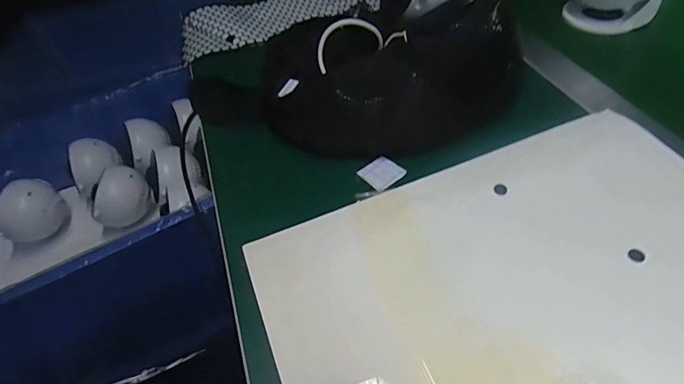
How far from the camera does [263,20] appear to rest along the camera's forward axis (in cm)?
59.3

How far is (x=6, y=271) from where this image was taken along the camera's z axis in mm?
793

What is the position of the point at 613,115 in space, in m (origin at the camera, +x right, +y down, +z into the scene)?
(0.244, -0.068, 0.395)

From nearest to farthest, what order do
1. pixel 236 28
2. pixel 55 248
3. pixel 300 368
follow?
pixel 300 368
pixel 236 28
pixel 55 248

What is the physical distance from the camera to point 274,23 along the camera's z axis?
0.589 meters

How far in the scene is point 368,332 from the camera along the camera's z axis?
0.461m

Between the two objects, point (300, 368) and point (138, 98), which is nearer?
point (300, 368)

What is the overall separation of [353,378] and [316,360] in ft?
0.155

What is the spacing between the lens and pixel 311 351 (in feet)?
1.507

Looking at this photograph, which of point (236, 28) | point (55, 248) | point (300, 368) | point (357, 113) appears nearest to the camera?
point (357, 113)

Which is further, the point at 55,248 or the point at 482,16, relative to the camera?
the point at 55,248

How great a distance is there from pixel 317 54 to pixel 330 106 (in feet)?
0.156

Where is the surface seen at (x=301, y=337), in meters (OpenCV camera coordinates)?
(-0.041, 0.148, 0.450)

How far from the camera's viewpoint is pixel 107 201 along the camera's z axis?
78.5 cm

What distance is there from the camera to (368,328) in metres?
0.458

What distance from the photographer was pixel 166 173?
821mm

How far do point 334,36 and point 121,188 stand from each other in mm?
562

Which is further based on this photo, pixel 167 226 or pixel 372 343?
pixel 167 226

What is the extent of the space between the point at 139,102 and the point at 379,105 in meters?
0.657

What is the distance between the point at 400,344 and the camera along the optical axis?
471mm

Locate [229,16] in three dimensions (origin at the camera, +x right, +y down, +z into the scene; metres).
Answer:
(-0.147, -0.231, 0.583)

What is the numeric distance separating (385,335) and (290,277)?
0.133 m

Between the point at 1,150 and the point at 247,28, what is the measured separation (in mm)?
602
